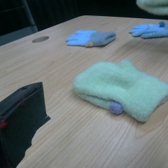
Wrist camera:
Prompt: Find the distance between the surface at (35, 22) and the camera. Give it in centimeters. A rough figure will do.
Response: Estimated at 165 centimetres.

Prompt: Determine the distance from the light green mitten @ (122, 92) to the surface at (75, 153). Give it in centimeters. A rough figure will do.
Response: Looks like 8 centimetres.

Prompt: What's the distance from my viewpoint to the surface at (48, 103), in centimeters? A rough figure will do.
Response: Somewhere near 21 centimetres.

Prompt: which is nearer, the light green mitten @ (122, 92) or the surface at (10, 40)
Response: The light green mitten @ (122, 92) is the nearer one.

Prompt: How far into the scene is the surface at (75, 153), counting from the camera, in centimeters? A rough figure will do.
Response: Close to 14 centimetres.

